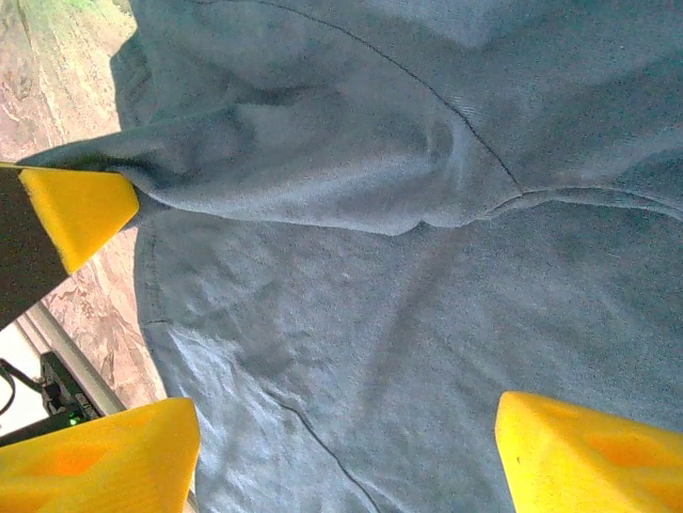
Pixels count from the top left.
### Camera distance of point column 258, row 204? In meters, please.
About 0.156m.

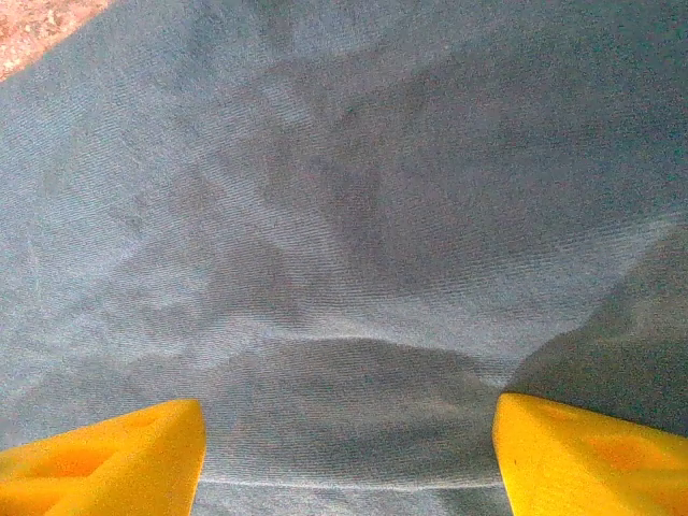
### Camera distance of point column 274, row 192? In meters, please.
About 0.105m.

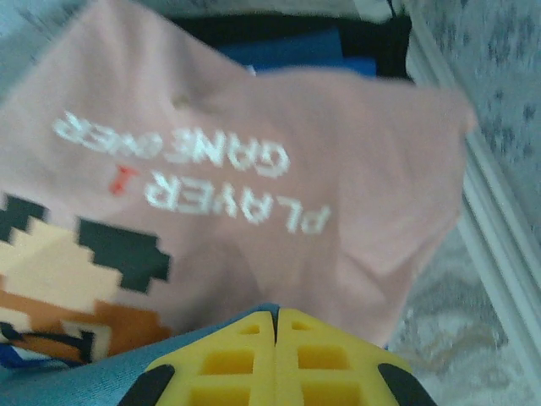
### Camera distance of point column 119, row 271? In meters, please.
About 0.133m.

